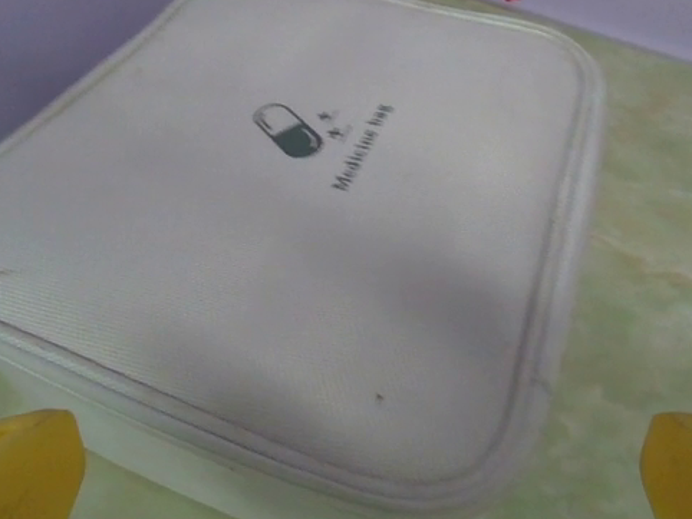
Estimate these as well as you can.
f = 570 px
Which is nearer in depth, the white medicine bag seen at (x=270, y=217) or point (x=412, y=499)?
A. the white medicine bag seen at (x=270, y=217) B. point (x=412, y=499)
B
